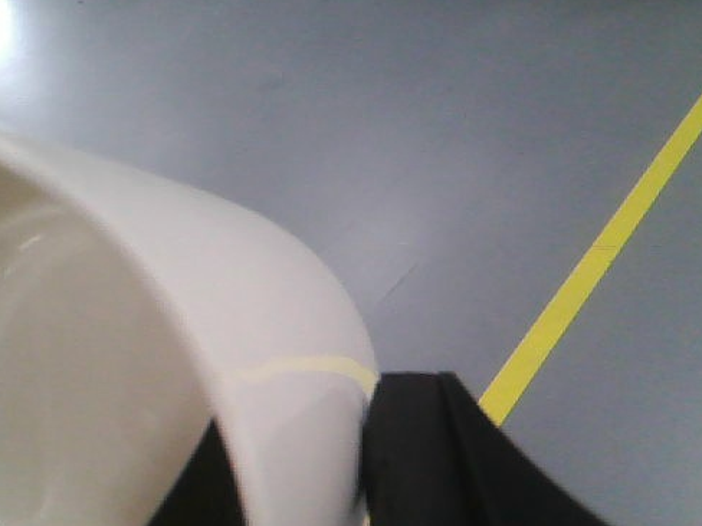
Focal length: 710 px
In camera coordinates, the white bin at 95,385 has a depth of 15.8 cm.
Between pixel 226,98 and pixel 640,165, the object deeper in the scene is pixel 226,98.
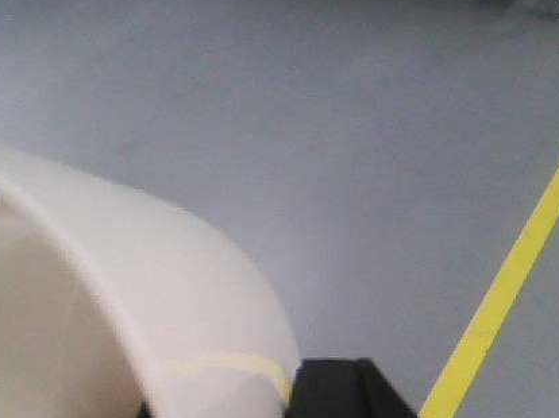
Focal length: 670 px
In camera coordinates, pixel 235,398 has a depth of 9.7 cm.
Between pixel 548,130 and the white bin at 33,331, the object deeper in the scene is pixel 548,130.
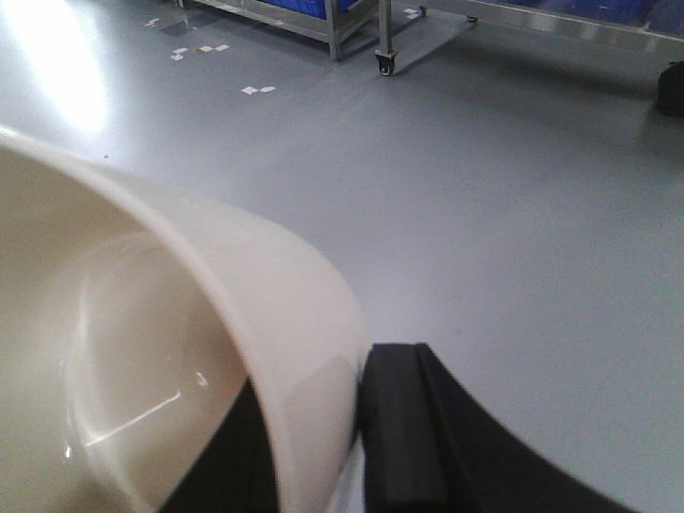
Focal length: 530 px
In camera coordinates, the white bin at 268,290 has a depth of 11.1 cm.
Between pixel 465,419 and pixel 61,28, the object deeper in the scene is pixel 61,28.
